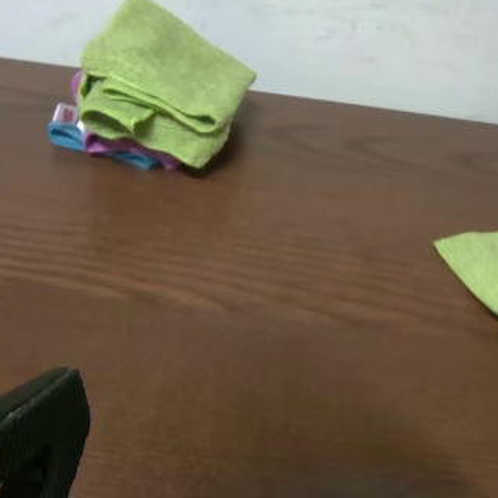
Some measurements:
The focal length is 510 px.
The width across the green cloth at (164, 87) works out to 5.2 inches.
